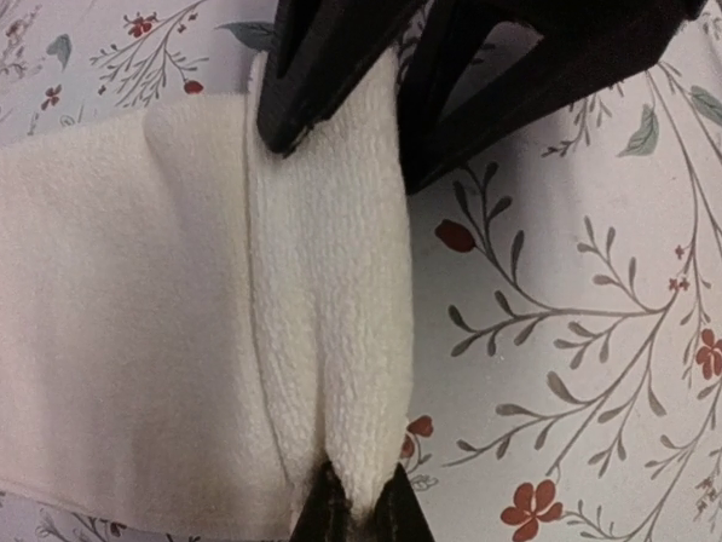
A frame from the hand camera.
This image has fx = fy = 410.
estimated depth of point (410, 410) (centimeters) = 10
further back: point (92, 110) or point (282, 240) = point (92, 110)
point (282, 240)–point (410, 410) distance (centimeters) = 6
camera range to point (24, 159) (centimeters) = 12
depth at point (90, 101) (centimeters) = 13
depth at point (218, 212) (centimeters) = 11
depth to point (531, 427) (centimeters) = 10
